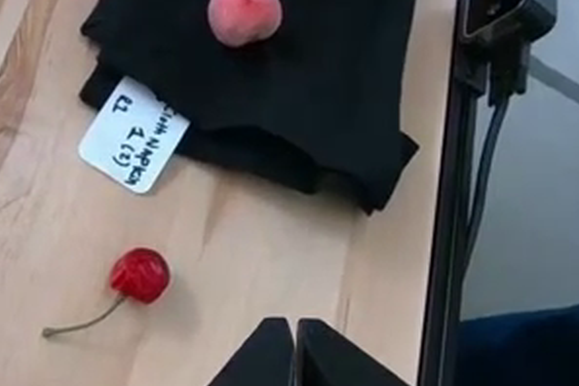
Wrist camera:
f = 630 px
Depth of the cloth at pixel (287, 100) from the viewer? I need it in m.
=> 0.294 m
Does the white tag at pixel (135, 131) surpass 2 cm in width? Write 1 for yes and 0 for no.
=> 1
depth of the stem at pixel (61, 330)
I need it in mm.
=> 249 mm
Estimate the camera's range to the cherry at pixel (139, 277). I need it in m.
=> 0.251 m
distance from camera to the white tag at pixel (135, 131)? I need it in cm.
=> 28.1 cm
